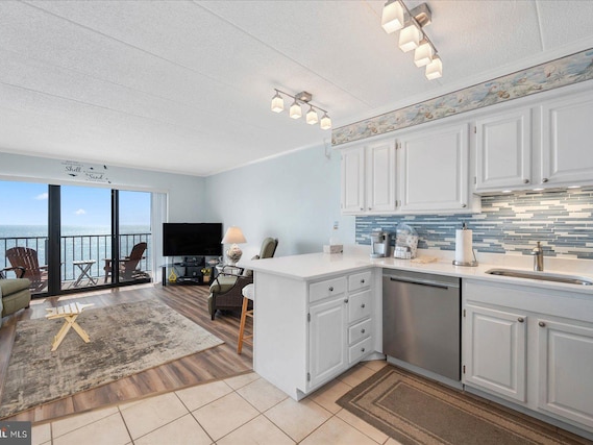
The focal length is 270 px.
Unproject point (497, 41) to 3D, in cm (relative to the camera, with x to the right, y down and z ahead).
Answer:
(129, -116, 177)

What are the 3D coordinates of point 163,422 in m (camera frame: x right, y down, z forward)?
(-0.87, 1.30, 1.77)

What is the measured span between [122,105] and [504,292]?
357 centimetres

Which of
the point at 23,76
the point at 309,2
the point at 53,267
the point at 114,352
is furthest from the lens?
the point at 53,267

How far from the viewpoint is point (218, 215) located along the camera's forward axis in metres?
6.07

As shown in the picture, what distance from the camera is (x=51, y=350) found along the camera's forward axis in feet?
8.96

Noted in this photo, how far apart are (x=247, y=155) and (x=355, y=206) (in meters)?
2.44

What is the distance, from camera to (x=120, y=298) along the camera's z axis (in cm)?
468

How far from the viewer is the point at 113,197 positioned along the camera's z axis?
5384mm

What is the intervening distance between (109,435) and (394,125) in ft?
10.5

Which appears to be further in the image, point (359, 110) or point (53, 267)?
point (53, 267)

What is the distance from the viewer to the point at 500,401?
1.95 meters

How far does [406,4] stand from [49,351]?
4.12m

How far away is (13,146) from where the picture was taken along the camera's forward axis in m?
4.04

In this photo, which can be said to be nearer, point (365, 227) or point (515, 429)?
point (515, 429)

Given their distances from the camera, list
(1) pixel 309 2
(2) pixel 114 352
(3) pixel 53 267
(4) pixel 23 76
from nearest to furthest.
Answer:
(1) pixel 309 2 → (4) pixel 23 76 → (2) pixel 114 352 → (3) pixel 53 267

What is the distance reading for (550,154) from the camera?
6.19 feet

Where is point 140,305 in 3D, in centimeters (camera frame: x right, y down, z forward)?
(-245, 130, 425)

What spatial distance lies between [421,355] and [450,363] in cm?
21

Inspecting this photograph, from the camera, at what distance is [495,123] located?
6.93ft

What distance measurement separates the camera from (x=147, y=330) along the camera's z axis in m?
3.27

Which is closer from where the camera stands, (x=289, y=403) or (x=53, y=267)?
(x=289, y=403)

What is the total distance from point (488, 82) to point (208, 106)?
95.0 inches
